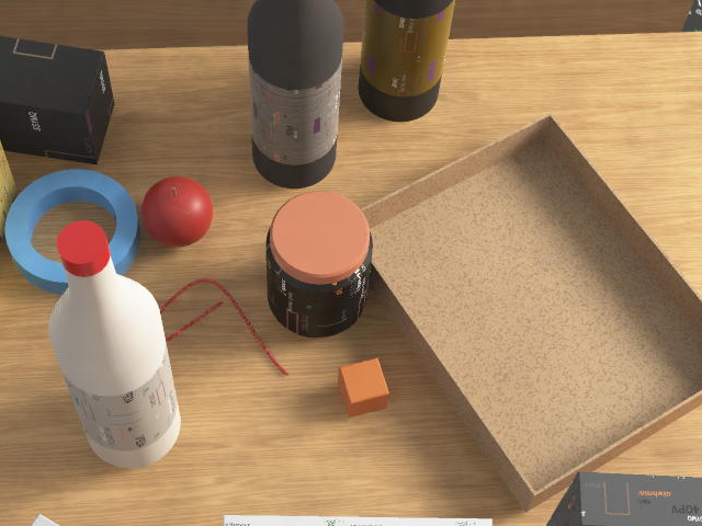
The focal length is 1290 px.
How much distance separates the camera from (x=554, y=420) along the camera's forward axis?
3.479ft

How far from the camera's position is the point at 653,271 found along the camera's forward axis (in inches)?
44.19

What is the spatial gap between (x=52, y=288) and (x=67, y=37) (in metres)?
0.592

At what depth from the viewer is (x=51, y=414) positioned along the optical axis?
1.046m

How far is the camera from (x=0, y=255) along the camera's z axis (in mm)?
1113

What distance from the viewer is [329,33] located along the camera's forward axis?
99.3 cm

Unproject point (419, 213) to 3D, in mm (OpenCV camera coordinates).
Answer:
(61, -44, 1148)

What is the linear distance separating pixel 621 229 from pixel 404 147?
0.210 m

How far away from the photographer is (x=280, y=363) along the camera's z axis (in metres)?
1.077

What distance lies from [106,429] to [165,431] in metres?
0.059

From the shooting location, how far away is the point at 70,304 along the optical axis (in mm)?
836

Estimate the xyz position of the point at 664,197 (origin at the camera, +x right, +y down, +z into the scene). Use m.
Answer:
(0.284, -0.059, 1.171)

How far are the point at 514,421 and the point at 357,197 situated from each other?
9.79 inches

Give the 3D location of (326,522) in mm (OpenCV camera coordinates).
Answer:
(-19, 195, 974)

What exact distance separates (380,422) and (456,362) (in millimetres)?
84

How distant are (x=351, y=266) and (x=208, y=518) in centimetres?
22.7

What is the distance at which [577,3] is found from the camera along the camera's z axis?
160.7 cm

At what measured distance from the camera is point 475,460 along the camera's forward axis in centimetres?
104.4
